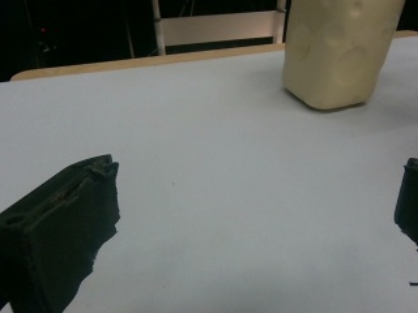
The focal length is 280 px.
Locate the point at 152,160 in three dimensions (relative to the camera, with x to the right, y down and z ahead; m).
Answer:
(-0.046, 0.004, 0.237)

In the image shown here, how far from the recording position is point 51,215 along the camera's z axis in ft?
0.21

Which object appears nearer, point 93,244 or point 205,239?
point 93,244

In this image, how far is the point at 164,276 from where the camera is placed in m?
0.16

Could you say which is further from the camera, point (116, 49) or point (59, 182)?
point (116, 49)

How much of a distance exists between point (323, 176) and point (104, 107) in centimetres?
23.4

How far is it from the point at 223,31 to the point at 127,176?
1709 millimetres

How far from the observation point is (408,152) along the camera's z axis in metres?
0.23

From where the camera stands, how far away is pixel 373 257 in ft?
0.52

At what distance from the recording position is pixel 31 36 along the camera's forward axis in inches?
45.34

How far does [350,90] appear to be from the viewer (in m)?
0.28

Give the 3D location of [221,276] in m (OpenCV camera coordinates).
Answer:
(0.007, 0.066, 0.155)

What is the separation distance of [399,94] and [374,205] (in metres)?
0.20

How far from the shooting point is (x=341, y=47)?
9.62 inches

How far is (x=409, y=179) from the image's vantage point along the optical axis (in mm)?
78

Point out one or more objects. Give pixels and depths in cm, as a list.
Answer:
- cup (338, 52): 24.7 cm

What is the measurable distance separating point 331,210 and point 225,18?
173.3cm

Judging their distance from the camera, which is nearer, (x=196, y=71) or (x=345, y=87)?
(x=345, y=87)
